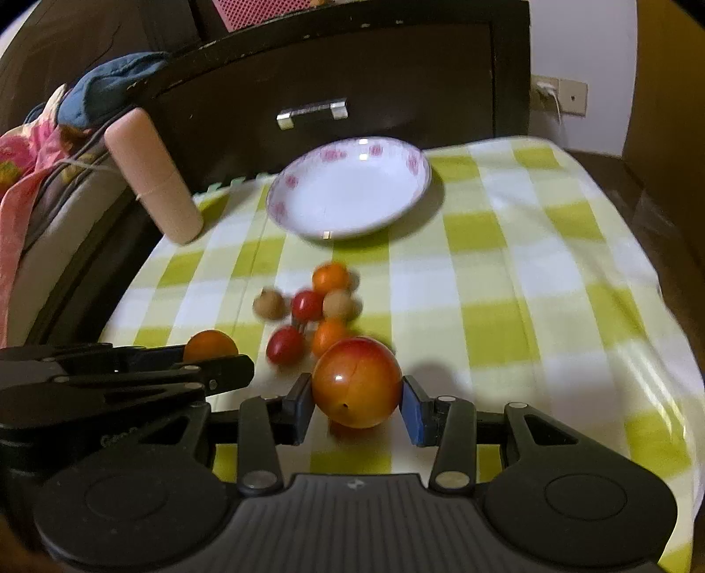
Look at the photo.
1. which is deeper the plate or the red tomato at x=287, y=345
The plate.
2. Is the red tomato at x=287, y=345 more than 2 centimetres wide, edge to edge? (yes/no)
Yes.
